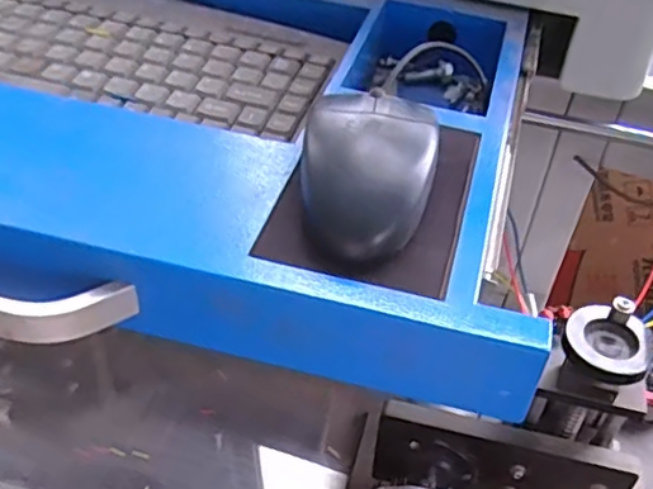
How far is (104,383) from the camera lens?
62.4 centimetres

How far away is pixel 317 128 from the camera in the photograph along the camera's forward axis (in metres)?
0.31

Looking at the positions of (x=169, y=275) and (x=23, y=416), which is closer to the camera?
(x=169, y=275)

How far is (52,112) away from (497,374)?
0.24m

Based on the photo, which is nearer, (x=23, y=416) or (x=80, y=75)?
(x=80, y=75)

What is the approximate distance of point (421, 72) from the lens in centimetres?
48.8

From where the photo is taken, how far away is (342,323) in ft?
0.91

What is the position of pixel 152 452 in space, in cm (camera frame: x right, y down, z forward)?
(-15.3, 18.6, 62.9)

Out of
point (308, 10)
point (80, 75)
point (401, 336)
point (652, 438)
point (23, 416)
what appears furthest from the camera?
point (652, 438)

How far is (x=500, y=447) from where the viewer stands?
0.52 m

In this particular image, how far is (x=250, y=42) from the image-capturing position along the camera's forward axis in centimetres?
46.0

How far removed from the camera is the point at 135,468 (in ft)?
2.04

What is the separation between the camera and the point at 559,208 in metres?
0.62

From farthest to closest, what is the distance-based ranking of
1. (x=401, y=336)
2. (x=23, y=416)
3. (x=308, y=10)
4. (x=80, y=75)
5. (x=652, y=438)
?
(x=652, y=438)
(x=23, y=416)
(x=308, y=10)
(x=80, y=75)
(x=401, y=336)

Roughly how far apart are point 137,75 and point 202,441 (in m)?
0.35

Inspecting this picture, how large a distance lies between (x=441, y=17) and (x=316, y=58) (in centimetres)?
9.6

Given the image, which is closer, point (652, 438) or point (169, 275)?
point (169, 275)

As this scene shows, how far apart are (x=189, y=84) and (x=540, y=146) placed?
12.46 inches

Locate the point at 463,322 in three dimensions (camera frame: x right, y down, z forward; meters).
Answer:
(0.053, 0.030, 0.270)

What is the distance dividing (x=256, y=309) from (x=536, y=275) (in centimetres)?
43.9

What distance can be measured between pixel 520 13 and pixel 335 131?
0.787 feet

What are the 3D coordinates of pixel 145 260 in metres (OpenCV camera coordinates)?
(-0.071, 0.007, 0.288)

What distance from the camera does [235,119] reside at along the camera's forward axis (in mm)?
403
